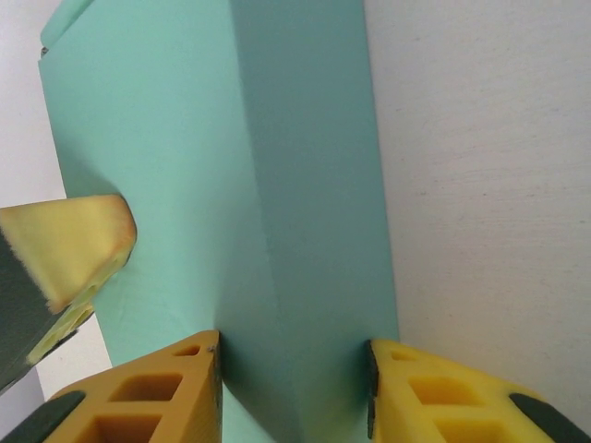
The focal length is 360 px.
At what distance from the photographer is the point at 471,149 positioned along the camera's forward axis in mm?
77

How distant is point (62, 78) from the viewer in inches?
4.94

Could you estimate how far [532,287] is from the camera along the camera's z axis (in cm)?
7.4

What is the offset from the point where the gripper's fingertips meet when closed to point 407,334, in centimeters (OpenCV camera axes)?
(2.9, -0.5, 0.4)

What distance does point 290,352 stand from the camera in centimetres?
7.3

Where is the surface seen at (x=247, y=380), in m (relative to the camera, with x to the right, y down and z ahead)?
(-0.012, 0.038, 0.086)

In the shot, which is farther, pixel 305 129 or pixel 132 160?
pixel 132 160

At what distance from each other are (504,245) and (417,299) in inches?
1.03

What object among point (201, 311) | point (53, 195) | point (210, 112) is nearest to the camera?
point (210, 112)

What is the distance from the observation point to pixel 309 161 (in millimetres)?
74

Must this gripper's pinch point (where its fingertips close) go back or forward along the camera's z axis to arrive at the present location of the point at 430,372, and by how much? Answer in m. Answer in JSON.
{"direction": "back", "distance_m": 0.022}

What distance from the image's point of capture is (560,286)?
71 mm

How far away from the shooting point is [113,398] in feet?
0.210

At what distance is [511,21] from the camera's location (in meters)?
0.067

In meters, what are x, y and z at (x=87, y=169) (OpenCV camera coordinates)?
(-0.076, -0.019, 0.130)

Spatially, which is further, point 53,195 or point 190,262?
point 53,195

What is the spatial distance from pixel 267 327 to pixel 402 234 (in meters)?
0.042

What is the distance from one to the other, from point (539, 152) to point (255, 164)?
0.054 metres

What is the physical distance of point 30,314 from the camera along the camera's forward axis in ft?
0.314

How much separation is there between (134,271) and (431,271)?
0.305 feet

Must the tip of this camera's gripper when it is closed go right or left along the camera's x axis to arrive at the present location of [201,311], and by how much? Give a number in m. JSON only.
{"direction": "left", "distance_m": 0.026}

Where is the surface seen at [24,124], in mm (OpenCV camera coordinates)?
(-249, -88, 326)

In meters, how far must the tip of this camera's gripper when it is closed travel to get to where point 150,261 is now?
0.054

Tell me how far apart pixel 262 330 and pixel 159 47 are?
6.7 cm

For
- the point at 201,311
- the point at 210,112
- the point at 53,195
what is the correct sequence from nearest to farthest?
the point at 210,112 < the point at 201,311 < the point at 53,195

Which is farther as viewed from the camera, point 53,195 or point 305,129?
point 53,195

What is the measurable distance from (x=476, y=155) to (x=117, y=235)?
0.329ft
